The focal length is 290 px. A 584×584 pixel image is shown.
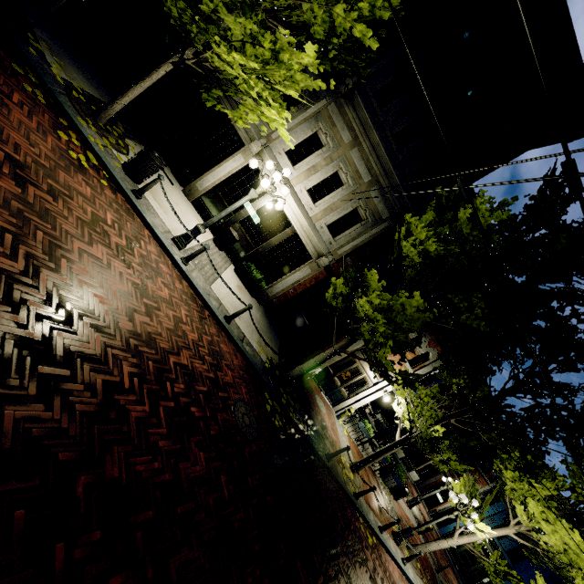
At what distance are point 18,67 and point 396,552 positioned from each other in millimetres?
18382

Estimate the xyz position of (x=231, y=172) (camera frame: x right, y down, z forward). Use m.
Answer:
(-2.31, -4.53, 11.11)

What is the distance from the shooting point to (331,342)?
13758mm

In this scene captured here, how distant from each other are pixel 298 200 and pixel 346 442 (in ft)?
36.0

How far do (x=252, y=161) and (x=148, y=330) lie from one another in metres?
4.90

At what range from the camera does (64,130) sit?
6.32 metres

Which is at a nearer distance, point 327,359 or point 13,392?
point 13,392

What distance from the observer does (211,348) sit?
7023 millimetres

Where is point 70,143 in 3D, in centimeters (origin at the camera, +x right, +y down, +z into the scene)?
(-474, -317, 625)

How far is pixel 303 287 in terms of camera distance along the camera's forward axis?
508 inches

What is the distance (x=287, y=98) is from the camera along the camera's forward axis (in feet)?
35.8

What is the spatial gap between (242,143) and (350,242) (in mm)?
5724

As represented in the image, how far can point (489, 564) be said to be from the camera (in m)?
12.3

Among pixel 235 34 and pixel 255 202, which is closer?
pixel 235 34

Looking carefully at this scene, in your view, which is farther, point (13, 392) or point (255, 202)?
point (255, 202)

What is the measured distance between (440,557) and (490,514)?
386 inches

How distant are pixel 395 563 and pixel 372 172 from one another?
48.3 feet

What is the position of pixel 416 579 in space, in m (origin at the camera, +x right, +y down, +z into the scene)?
(5.04, 11.65, 11.81)

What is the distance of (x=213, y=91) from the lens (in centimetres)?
666

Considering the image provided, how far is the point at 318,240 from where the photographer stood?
1169cm

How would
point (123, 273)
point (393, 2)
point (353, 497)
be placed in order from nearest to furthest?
point (123, 273)
point (393, 2)
point (353, 497)

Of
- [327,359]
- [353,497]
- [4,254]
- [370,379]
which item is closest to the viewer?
[4,254]

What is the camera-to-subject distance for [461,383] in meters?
11.6
